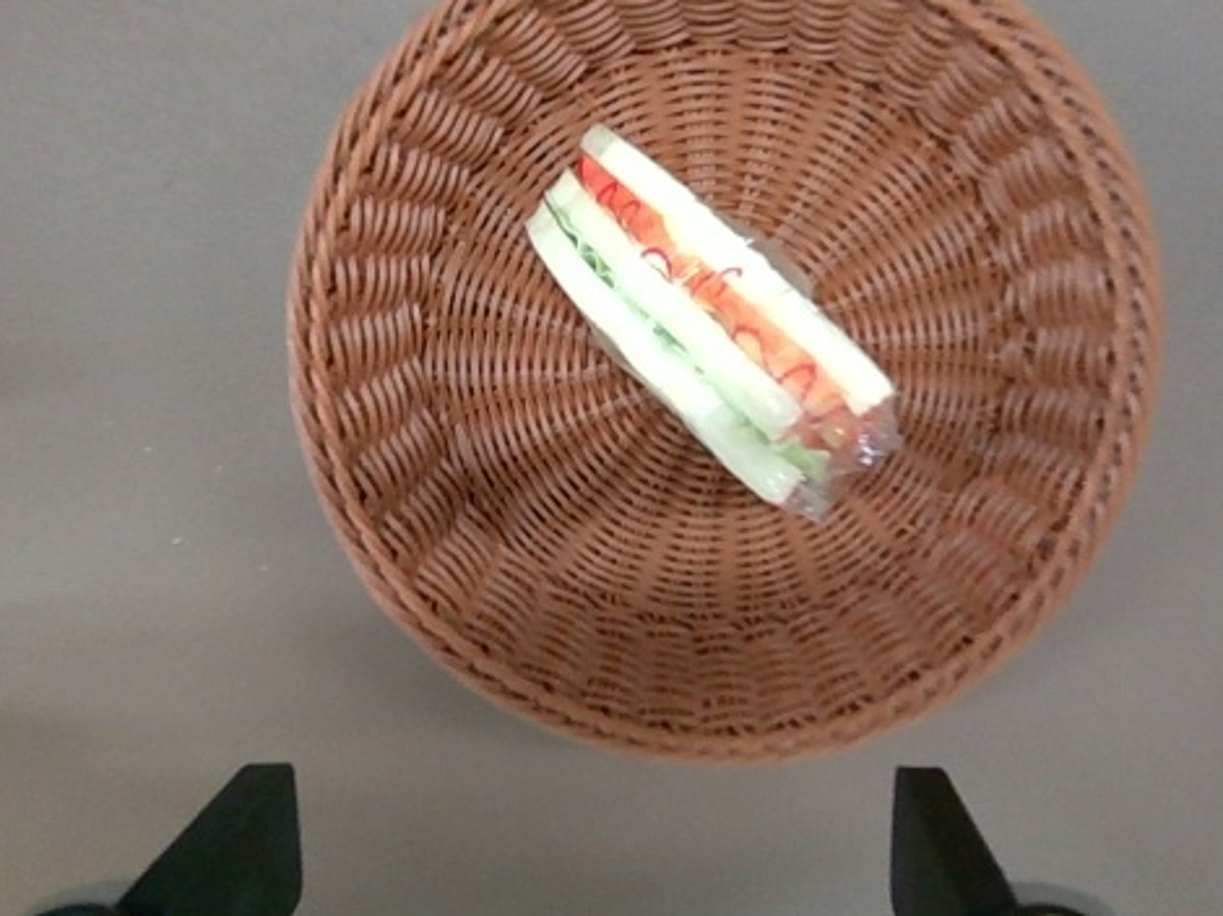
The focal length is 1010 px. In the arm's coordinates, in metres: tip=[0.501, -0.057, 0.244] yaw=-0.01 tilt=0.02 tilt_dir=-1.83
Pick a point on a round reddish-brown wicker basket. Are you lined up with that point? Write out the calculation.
Round reddish-brown wicker basket: at (813, 61)
Going straight down, the gripper lands at: (645, 488)
Error right in the image: about 0.061 m
Error up in the image: about 0.155 m
Image right, in the arm's axes = (cos(yaw), sin(yaw)) = (cos(-0.01), sin(-0.01)) = (1.000, -0.010)
Image up, in the arm's axes = (-sin(yaw), cos(yaw)) = (0.010, 1.000)
Move = error right * image right + error up * image up = 0.061 * (1.000, -0.010) + 0.155 * (0.010, 1.000) = (0.063, 0.154) m
Target = tip + move = (0.501, -0.057) + (0.063, 0.154) = (0.564, 0.097) m
Length of the move = sqrt(0.063^2 + 0.154^2) = 0.166 m
Lined up (within 0.02 m)? 0.166 >= 0.02, so no
